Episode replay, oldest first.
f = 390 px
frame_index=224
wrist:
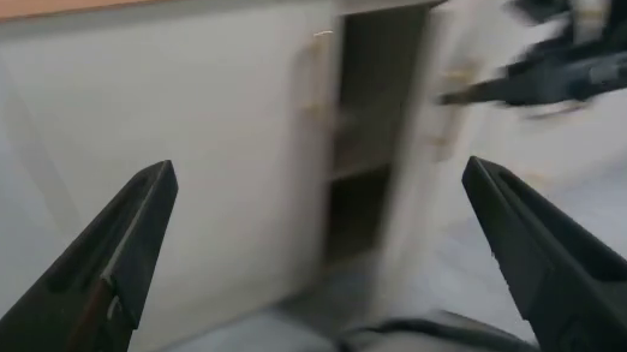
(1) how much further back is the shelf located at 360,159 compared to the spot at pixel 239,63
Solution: Around 25.1 centimetres
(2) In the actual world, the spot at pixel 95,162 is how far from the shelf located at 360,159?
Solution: Around 44.0 centimetres
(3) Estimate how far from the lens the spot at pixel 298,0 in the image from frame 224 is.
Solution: Around 46.2 centimetres
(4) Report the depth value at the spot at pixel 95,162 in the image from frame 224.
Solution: Around 45.2 centimetres
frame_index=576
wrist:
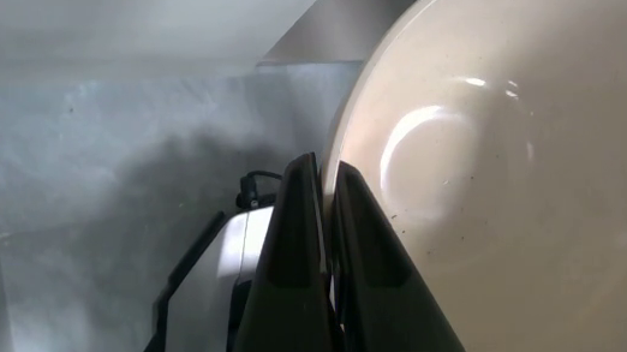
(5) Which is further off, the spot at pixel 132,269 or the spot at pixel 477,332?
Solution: The spot at pixel 132,269
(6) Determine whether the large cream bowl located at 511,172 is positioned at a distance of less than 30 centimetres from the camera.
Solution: Yep
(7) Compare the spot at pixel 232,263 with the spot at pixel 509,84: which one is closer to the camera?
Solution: The spot at pixel 509,84
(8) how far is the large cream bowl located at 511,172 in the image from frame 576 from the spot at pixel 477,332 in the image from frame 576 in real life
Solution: Around 6.8 centimetres
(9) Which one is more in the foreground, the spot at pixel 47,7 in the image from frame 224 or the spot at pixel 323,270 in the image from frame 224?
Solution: The spot at pixel 47,7 in the image from frame 224
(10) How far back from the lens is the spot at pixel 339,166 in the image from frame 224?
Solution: Around 70.0 centimetres
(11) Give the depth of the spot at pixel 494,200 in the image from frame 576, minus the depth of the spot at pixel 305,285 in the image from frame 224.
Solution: -77.7 centimetres
